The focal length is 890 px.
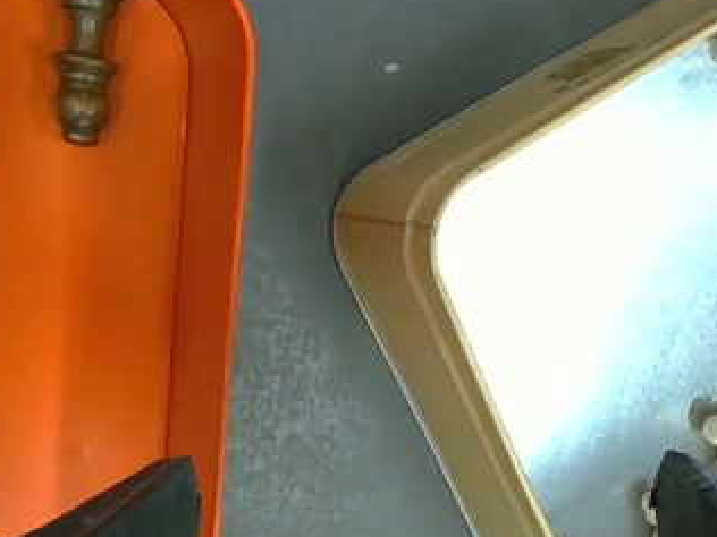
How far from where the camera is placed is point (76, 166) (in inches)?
8.96

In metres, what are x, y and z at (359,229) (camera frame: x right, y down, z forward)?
(0.001, -0.010, 0.244)

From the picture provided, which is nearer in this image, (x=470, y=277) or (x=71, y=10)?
(x=71, y=10)

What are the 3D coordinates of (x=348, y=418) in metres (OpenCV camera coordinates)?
(-0.003, 0.046, 0.269)

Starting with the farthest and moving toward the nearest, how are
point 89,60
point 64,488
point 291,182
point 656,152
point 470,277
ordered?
point 656,152, point 470,277, point 291,182, point 64,488, point 89,60

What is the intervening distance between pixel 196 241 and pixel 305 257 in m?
0.04

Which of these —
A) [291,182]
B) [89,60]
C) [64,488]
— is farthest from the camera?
[291,182]

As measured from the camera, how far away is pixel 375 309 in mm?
259

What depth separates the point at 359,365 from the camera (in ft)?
0.88

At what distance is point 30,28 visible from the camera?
22.0 centimetres

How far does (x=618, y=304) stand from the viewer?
30.6 centimetres

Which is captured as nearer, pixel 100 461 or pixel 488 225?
pixel 100 461

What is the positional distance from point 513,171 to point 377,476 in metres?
0.11

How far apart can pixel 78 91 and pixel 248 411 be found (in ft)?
0.32

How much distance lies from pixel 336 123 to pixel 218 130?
5.9 centimetres

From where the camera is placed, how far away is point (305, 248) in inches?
10.16

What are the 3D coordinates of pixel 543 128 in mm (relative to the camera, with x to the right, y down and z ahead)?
(46, -34, 222)

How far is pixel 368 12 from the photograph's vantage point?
259 mm

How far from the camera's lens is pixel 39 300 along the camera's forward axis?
22.7 cm

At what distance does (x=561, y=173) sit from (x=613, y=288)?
0.05m

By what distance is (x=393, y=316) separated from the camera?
249mm

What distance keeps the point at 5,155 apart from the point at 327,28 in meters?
0.09

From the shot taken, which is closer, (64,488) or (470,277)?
(64,488)
